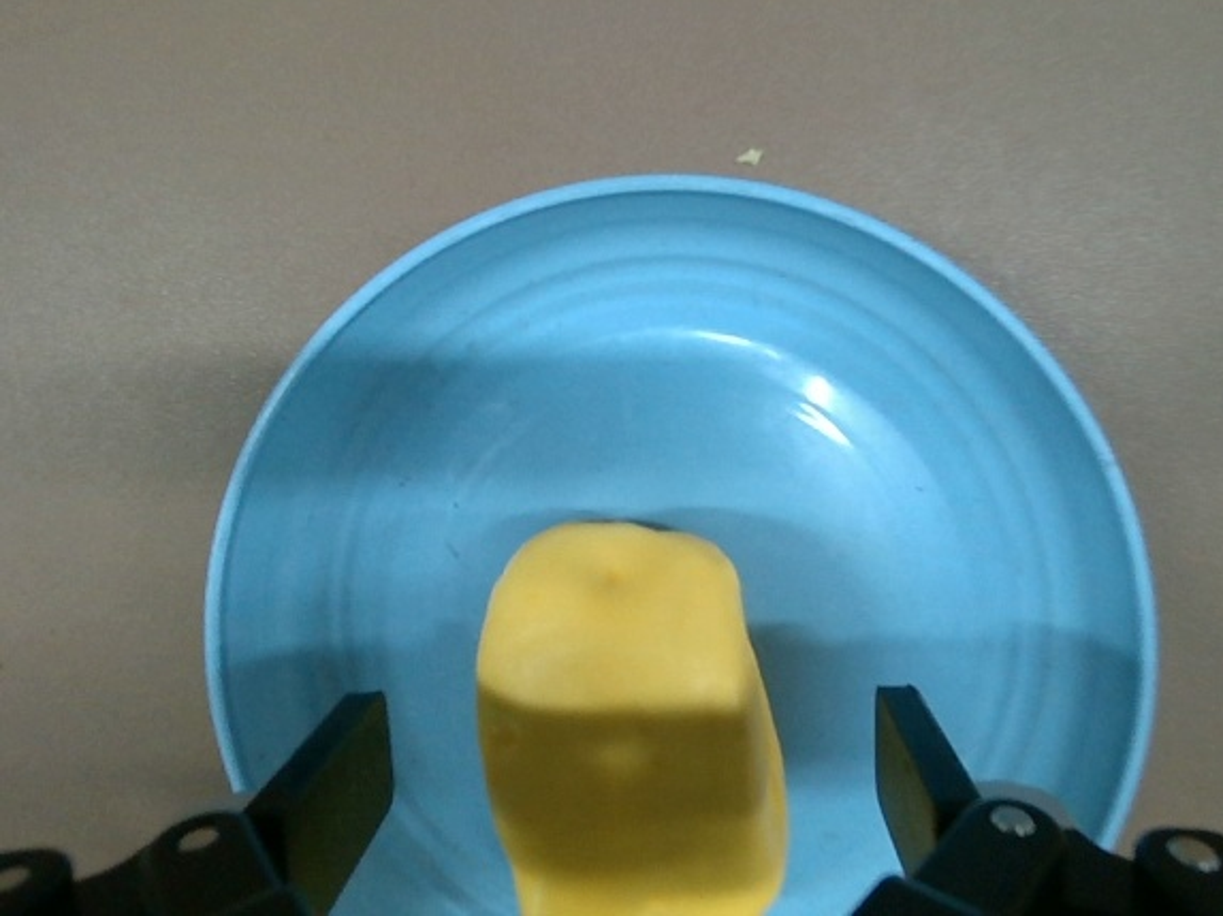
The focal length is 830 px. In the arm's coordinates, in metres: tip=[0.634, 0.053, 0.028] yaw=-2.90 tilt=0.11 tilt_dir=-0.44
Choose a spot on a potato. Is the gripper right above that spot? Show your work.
Potato: pixel (632, 724)
Spot straight below the gripper: (633, 707)
Offset right in the picture ≈ 0.002 m
Offset up in the picture ≈ 0.005 m, after correcting for the viewing angle (in raw pixels, the point is below the landing spot)
Picture right, in the arm's axes = (cos(yaw), sin(yaw)) = (cos(-2.90), sin(-2.90)) = (-0.971, -0.239)
Picture up, in the arm's axes = (-sin(yaw), cos(yaw)) = (0.239, -0.971)
Move = offset right · picture right + offset up · picture up = 0.002 · (-0.971, -0.239) + 0.005 · (0.239, -0.971) = (-0.001, -0.005) m
Goal = tip + move = (0.634, 0.053) + (-0.001, -0.005) = (0.633, 0.048) m
Distance to move = √((-0.001)² + (-0.005)²) = 0.005 m
Lined up (within 0.02 m)? 0.005 < 0.02, so yes
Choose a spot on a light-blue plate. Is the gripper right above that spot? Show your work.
Light-blue plate: pixel (897, 406)
Spot straight below the gripper: (633, 707)
Offset right in the picture ≈ 0.056 m
Offset up in the picture ≈ 0.058 m
Picture right, in the arm's axes = (cos(yaw), sin(yaw)) = (cos(-2.90), sin(-2.90)) = (-0.971, -0.239)
Picture up, in the arm's axes = (-sin(yaw), cos(yaw)) = (0.239, -0.971)
Move = offset right · picture right + offset up · picture up = 0.056 · (-0.971, -0.239) + 0.058 · (0.239, -0.971) = (-0.041, -0.070) m
Goal = tip + move = (0.634, 0.053) + (-0.041, -0.070) = (0.593, -0.017) m
Distance to move = √((-0.041)² + (-0.070)²) = 0.081 m
Lined up (within 0.02 m)? 0.081 ≥ 0.02, so no
